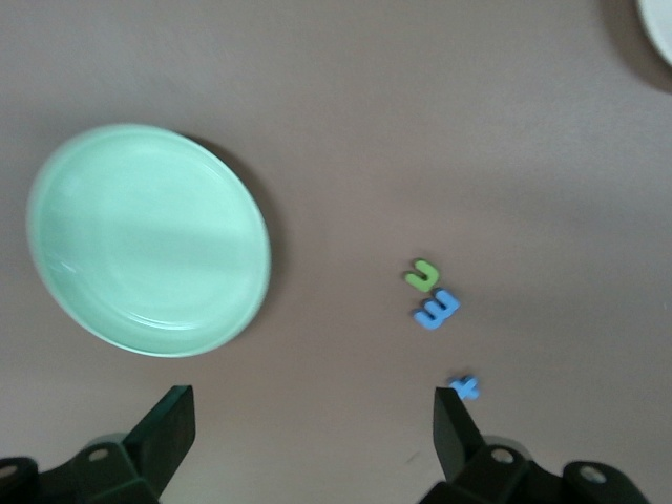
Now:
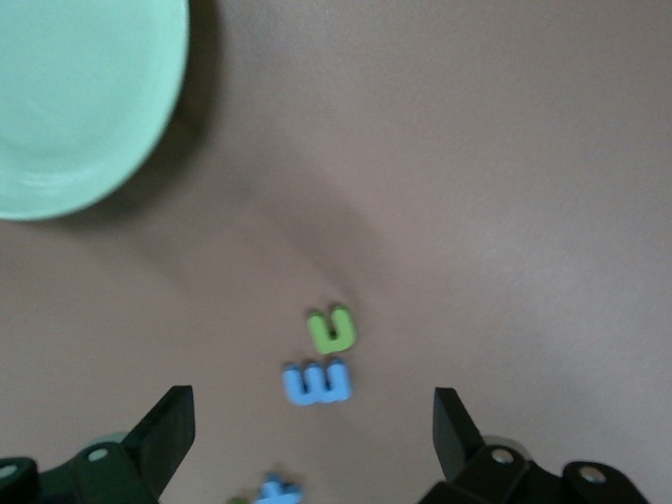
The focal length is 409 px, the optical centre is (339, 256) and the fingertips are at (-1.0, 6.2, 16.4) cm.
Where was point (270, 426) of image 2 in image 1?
[429, 351]
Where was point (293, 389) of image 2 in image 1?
[425, 321]
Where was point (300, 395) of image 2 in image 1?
[432, 321]
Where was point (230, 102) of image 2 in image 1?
[285, 209]
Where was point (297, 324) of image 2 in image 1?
[402, 286]
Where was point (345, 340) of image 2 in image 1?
[433, 276]
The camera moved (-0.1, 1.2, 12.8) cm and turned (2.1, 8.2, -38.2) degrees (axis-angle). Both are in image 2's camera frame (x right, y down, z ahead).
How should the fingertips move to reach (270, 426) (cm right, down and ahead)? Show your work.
Same point in image 1: (429, 351)
Lens distortion: small
With the camera's turn undone = (429, 351) rotated by (-2.1, -8.2, 38.2) degrees = (292, 382)
Parallax in y = 382 - 426 = -44 px
Pixels from centre = 382 - 256 = 126 px
Depth = (focal length * move down - pixels from centre * move ahead) / parallax = (409 * 1.2 - 126 * 12.8) / (-44) = (490.8 - 1612.8) / (-44) = -1122 / (-44) = 25.5 cm
Right of the camera = (x - centre x) * depth / focal length = (270 - 339) * 25.5 / 409 = -4.3 cm
Down from the camera = (y - centre y) * depth / focal length = (426 - 256) * 25.5 / 409 = 10.6 cm
From the fingertips = (right, down, depth) - fingertips = (-4.3, 10.6, 25.5) - (-1.0, 6.2, 16.4) = (-3.3, 4.4, 9.1) cm
Between the fingers? no
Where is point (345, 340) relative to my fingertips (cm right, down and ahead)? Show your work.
Same point in image 1: (433, 276)
Lens distortion: small
With the camera's turn undone = (433, 276) rotated by (-2.1, -8.2, 38.2) degrees = (341, 324)
Parallax in y = 324 - 340 = -16 px
Pixels from centre = 324 - 256 = 68 px
Depth = (focal length * move down - pixels from centre * move ahead) / parallax = (409 * 1.2 - 68 * 12.8) / (-16) = (490.8 - 870.4) / (-16) = -379.6 / (-16) = 23.7 cm
Right of the camera = (x - centre x) * depth / focal length = (345 - 339) * 23.7 / 409 = 0.3 cm
Down from the camera = (y - centre y) * depth / focal length = (340 - 256) * 23.7 / 409 = 4.9 cm
From the fingertips = (right, down, depth) - fingertips = (0.3, 4.9, 23.7) - (-1.0, 6.2, 16.4) = (1.3, -1.3, 7.3) cm
Between the fingers? no
